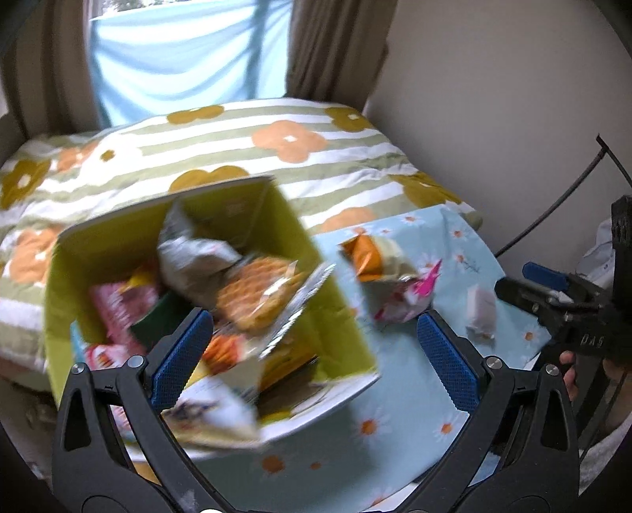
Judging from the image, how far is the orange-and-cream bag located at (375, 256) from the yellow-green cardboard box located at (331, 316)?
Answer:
4.6 inches
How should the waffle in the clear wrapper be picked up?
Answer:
Grip it gently by the edges of its wrapper so the waffle doesn't get crushed or broken.
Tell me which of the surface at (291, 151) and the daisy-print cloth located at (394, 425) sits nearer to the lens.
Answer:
The daisy-print cloth located at (394, 425)
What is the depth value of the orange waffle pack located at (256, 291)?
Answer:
8.3 inches
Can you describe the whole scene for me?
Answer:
A black gripper with blue pads reaches toward a green box full of wrapped snacks, and a few more packets lie on a light blue flowered cloth. Behind it is a bed with a striped, flower-print cover, next to a curtained window. Part of another gripper and someone's fingers can be seen on the right.
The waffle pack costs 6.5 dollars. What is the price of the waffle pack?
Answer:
6.5 dollars
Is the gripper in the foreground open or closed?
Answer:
The gripper is open, with its two blue pads held apart.
